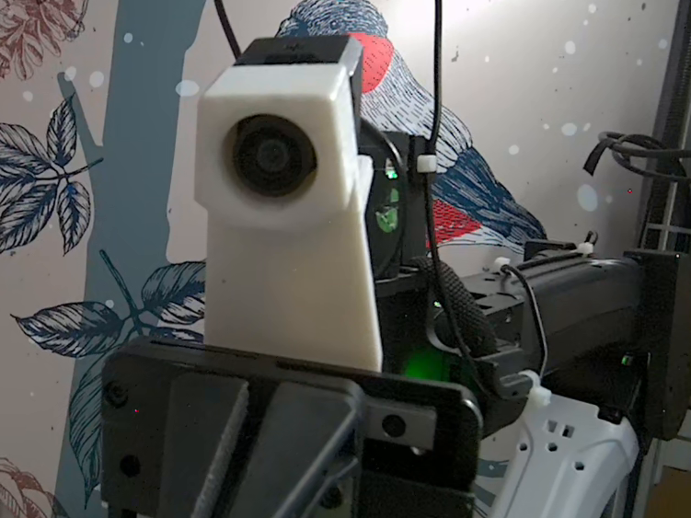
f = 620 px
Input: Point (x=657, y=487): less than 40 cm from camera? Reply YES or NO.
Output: NO
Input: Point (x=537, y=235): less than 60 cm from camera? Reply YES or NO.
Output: NO
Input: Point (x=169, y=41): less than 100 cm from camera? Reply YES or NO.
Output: YES
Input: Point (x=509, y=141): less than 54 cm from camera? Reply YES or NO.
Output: NO
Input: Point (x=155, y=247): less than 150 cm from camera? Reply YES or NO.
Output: YES
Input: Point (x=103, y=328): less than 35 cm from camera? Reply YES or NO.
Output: NO
